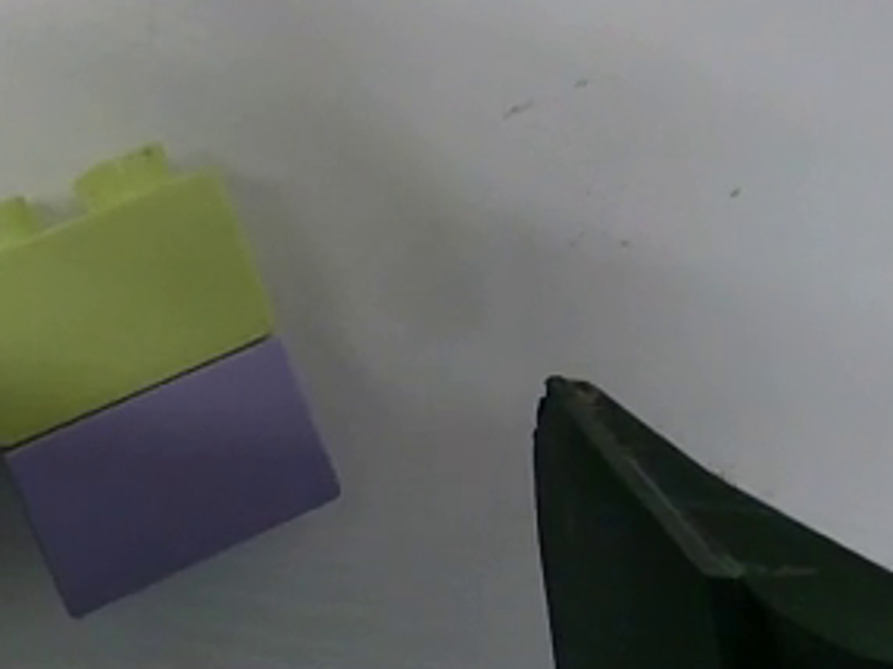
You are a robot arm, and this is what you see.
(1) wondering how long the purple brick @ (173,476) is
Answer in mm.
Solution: Roughly 32 millimeters.
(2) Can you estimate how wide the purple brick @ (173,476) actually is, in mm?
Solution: Roughly 20 millimeters.
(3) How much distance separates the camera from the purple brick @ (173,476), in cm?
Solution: Roughly 13.5 centimeters.
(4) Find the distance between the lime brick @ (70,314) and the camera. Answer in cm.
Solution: Roughly 13.3 centimeters.
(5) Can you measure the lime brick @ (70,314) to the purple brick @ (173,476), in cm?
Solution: Roughly 2.1 centimeters.
